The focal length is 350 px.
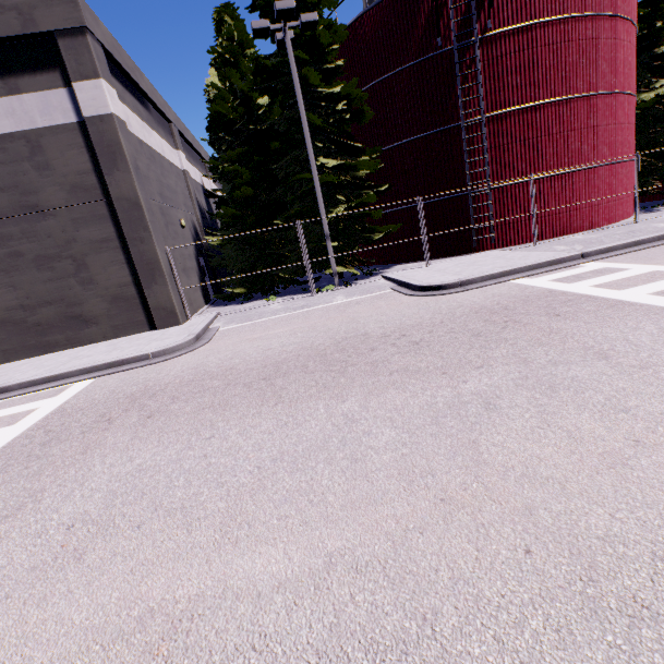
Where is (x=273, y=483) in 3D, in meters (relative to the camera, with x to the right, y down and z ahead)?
(-0.64, 1.64, 3.82)

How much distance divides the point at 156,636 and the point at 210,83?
19.9 meters

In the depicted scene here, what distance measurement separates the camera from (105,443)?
222 inches

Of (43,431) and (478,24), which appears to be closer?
(43,431)

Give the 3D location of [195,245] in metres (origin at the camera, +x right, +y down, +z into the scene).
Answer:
(-7.54, -4.78, 19.40)

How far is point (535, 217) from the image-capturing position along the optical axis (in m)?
16.6

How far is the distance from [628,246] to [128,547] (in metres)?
15.0

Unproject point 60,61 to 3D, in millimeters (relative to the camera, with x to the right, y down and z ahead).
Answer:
(-8814, -8790, 11341)

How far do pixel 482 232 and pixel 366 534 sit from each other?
17.3 m

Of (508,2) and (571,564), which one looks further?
(508,2)

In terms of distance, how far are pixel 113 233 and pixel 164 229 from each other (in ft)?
7.37

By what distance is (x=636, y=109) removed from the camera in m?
19.9

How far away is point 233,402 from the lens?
20.0 ft

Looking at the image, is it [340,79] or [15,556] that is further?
[340,79]

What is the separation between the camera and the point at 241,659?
225cm

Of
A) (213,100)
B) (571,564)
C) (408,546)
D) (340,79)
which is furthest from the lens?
(340,79)

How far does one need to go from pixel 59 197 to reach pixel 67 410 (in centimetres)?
881

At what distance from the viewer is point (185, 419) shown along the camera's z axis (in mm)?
5875

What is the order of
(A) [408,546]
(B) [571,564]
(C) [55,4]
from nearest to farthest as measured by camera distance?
(B) [571,564] → (A) [408,546] → (C) [55,4]

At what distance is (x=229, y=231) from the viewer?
18712mm

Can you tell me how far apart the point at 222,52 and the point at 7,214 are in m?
14.0

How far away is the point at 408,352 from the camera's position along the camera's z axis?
6667 mm

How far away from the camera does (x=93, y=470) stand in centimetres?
490
